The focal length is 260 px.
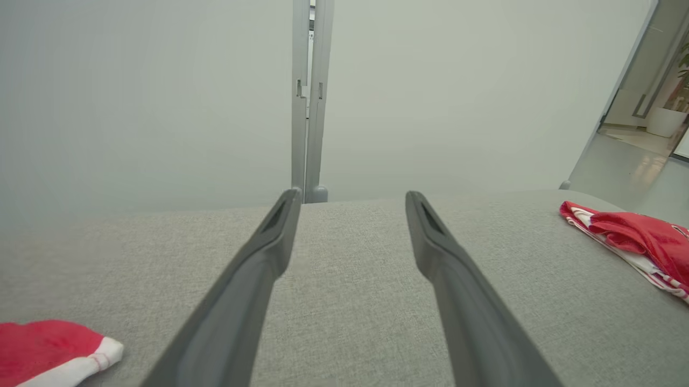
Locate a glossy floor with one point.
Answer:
(630, 161)

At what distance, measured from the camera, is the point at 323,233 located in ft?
1.070

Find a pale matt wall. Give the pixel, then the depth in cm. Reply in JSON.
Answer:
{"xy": [135, 97], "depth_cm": 51.2}

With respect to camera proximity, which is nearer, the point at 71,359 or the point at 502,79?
the point at 71,359

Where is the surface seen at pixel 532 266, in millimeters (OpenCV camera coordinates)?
(221, 97, 304)

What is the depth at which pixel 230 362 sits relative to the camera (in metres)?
0.054

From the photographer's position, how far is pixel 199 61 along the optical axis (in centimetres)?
51.6

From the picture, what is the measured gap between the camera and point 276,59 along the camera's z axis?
553mm

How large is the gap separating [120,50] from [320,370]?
0.623 m

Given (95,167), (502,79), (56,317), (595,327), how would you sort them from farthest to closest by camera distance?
1. (502,79)
2. (95,167)
3. (595,327)
4. (56,317)

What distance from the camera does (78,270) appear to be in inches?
9.37

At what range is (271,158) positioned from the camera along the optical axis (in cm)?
64.7

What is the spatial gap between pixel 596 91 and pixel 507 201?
69.7cm

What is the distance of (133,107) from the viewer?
51.9 centimetres

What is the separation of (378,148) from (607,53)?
2.553ft

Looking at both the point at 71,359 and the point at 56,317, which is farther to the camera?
the point at 56,317

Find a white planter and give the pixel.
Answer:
(662, 122)

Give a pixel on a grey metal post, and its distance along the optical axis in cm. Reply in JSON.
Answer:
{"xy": [306, 108], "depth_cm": 61.6}

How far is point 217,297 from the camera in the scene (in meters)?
0.062

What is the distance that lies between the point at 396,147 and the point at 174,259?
23.04 inches

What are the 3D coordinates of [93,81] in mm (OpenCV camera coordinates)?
(-476, -197, 480)
